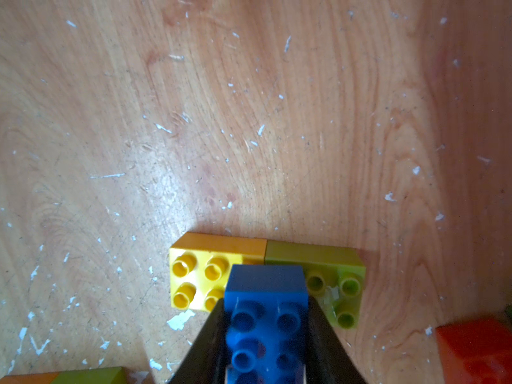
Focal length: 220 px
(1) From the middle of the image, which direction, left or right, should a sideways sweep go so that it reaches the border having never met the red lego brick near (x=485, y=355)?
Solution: Left
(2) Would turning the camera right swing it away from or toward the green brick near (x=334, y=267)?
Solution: Toward
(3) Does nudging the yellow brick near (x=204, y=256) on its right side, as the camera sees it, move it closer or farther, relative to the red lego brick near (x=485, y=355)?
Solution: Farther
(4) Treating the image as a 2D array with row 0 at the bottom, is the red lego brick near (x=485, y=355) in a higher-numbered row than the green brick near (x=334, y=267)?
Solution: No
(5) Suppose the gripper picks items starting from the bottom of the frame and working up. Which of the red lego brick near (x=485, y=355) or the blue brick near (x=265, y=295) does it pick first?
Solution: The red lego brick
